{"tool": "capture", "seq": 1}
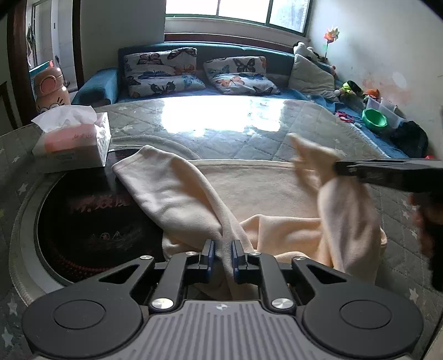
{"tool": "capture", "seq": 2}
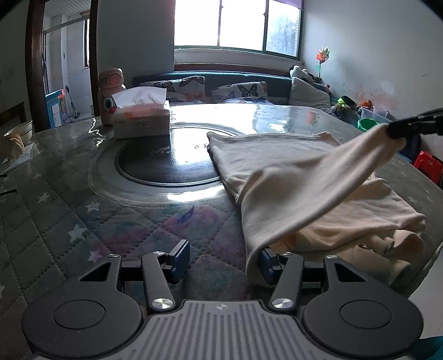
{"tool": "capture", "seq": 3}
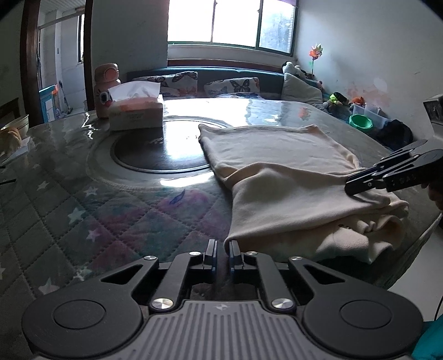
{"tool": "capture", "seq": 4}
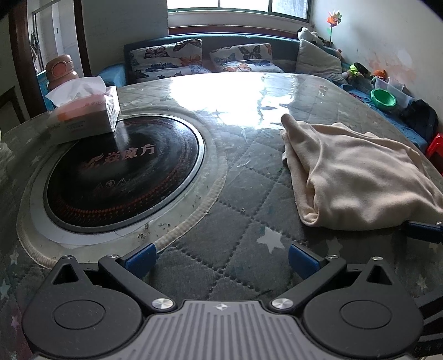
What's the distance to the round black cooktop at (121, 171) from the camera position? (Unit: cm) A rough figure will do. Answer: approximately 23 cm
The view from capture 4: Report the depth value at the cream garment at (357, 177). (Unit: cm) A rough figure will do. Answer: approximately 19 cm
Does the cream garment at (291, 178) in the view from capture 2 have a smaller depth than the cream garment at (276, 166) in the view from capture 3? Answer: yep
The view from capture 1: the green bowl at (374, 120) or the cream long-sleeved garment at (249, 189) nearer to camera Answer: the cream long-sleeved garment
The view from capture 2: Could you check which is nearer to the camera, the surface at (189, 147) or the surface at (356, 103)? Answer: the surface at (189, 147)
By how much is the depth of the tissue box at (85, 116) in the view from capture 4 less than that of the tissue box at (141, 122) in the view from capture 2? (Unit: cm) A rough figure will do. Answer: 12 cm
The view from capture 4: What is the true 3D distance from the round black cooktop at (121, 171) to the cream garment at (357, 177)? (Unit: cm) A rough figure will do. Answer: approximately 27 cm
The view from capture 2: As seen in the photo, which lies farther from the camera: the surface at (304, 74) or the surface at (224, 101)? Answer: the surface at (304, 74)
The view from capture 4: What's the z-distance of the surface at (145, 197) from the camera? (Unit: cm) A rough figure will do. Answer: approximately 20 cm
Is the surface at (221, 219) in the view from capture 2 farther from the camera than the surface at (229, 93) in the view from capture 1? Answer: nope
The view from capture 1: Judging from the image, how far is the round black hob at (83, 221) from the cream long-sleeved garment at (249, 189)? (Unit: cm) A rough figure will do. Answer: approximately 22 cm
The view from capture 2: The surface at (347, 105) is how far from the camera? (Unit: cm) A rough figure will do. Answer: approximately 187 cm
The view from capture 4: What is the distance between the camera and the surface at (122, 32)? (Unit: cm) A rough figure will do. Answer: approximately 122 cm
